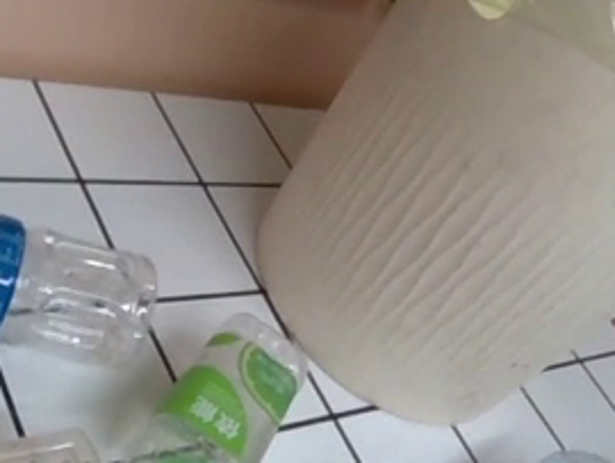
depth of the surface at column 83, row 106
approx. 645 millimetres

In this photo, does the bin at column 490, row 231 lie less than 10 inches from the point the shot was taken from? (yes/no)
no

